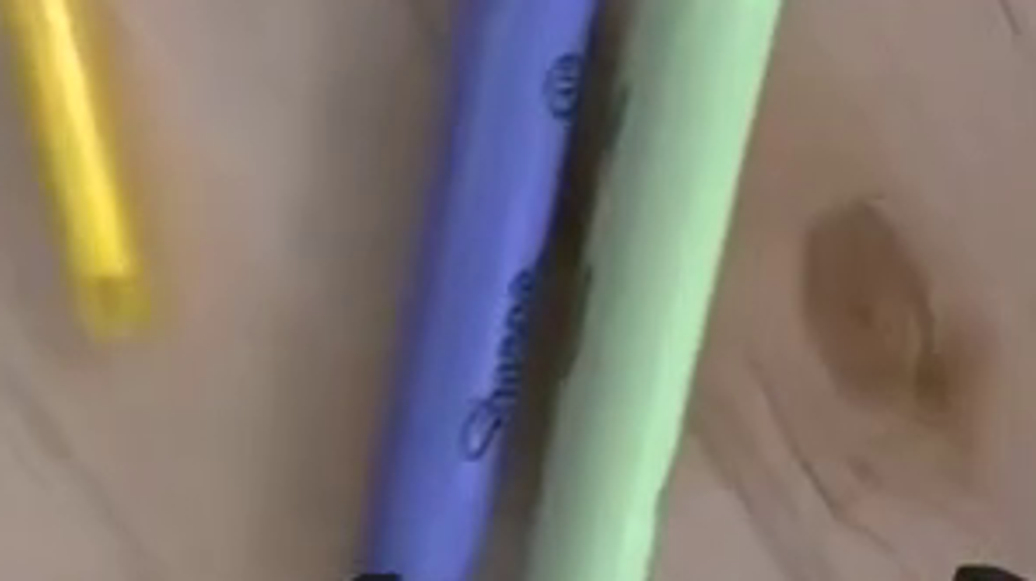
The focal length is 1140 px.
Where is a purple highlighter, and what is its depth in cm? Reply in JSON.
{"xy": [495, 281], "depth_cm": 14.4}
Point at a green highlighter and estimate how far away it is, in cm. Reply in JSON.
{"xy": [635, 351], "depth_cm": 14.5}
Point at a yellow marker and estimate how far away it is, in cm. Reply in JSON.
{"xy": [40, 54], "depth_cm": 14.7}
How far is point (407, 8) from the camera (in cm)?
15.1
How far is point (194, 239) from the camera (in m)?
0.161
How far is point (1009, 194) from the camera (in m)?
0.152
